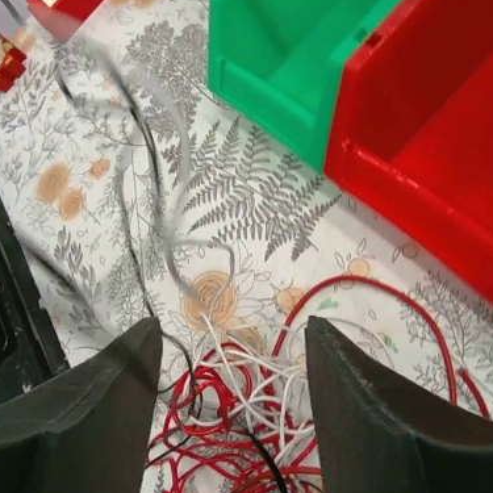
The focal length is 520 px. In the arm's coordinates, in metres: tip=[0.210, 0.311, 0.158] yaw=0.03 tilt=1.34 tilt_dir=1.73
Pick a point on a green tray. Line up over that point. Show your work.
Green tray: at (296, 8)
Where the gripper would land: (366, 407)
Offset right in the picture ≈ -0.010 m
Offset up in the picture ≈ 0.258 m
Picture right, in the arm's axes = (cos(yaw), sin(yaw)) = (cos(0.03), sin(0.03)) = (1.000, 0.030)
Picture up, in the arm's axes = (-sin(yaw), cos(yaw)) = (-0.030, 1.000)
Move = offset right × picture right + offset up × picture up = -0.010 × (1.000, 0.030) + 0.258 × (-0.030, 1.000) = (-0.018, 0.258) m
Target = tip + move = (0.210, 0.311) + (-0.018, 0.258) = (0.192, 0.569) m
Length of the move = √((-0.018)² + 0.258²) = 0.259 m
Lined up before moving (within 0.02 m)? 0.259 ≥ 0.02, so no
